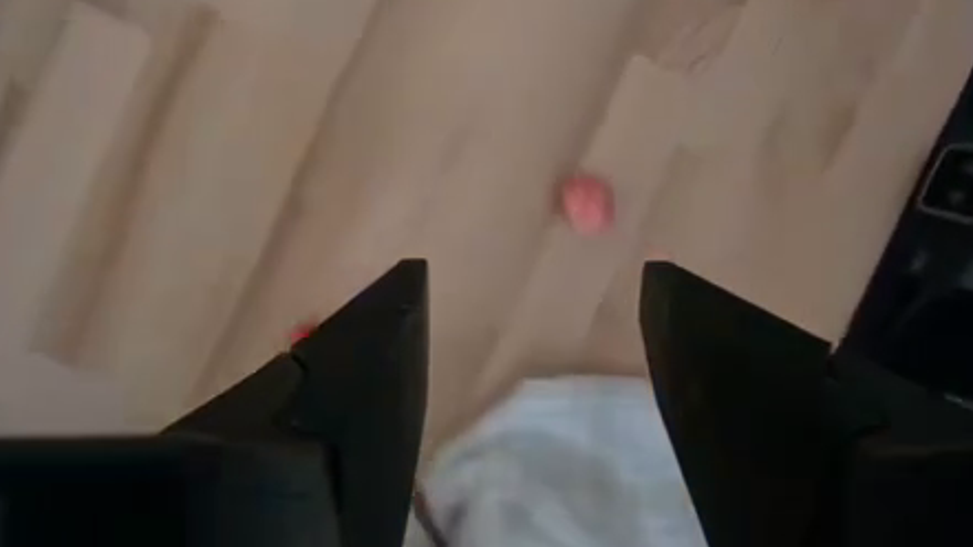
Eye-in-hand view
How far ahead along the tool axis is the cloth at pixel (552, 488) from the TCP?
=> 20 centimeters.
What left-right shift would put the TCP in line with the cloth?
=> 3 centimeters to the right.
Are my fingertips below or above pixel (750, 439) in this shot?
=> Above.
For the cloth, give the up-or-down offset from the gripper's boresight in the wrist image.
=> 23 centimeters down.
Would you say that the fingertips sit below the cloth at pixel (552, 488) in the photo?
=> No.
